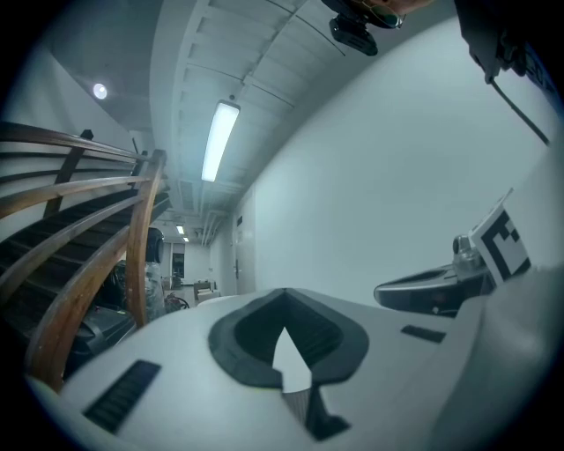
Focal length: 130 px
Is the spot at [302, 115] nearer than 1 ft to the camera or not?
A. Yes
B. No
B.
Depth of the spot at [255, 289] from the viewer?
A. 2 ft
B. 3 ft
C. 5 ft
C.
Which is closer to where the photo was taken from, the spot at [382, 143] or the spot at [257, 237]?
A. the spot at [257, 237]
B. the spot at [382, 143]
B.
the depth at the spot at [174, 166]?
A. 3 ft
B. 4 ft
B.
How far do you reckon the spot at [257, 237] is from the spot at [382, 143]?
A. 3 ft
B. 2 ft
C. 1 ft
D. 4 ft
D.
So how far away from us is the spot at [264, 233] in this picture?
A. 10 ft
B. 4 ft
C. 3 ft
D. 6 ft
B.
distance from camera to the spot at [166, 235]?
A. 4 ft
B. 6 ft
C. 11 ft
C.
